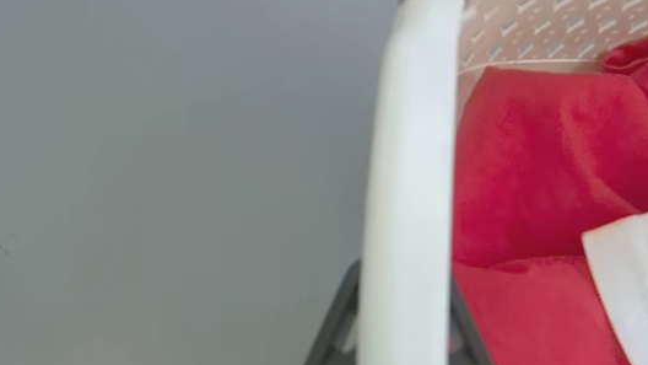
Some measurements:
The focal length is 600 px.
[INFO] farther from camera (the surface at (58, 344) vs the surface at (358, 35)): the surface at (358, 35)
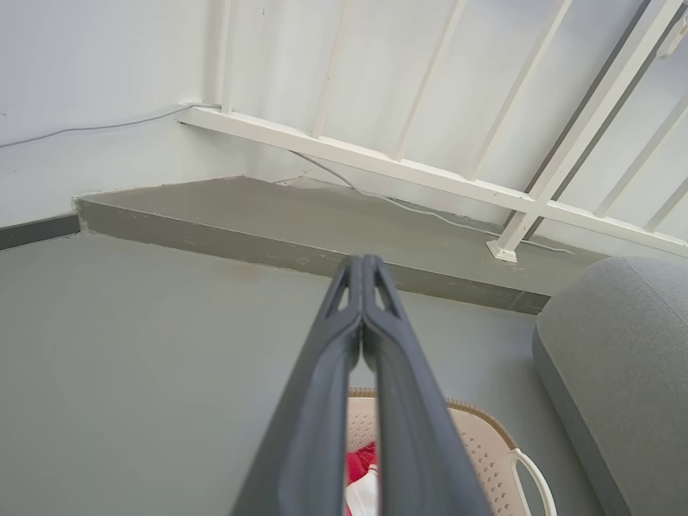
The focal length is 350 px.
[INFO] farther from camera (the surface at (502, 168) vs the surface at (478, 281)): the surface at (502, 168)
